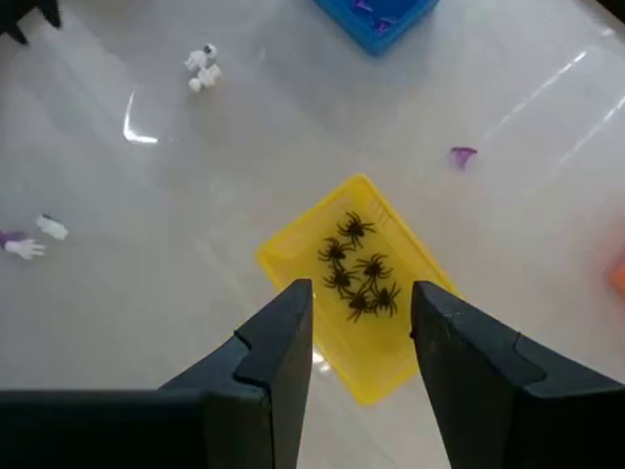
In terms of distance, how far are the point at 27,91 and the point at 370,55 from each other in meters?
0.360

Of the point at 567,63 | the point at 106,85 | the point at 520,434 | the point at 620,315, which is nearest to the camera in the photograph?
the point at 520,434

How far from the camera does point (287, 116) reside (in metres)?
0.421

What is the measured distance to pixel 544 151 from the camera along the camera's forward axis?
0.390 meters

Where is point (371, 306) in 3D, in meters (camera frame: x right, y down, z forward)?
(0.054, 0.065, 0.380)

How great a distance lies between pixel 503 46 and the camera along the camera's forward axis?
0.410 m

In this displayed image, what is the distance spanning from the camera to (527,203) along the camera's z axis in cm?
38.5

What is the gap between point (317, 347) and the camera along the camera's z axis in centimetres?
38.4

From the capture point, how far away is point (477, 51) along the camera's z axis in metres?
0.412

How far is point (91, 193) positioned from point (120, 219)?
41 millimetres

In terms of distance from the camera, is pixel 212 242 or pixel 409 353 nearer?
pixel 409 353

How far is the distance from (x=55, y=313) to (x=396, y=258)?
12.93 inches

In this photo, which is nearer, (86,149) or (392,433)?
(392,433)

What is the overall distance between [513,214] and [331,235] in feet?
0.561

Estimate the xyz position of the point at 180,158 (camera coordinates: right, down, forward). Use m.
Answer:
(-0.130, -0.076, 0.425)

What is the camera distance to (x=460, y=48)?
414 millimetres

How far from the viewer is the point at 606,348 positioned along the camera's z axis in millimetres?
359

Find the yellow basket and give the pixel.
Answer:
[354, 313]
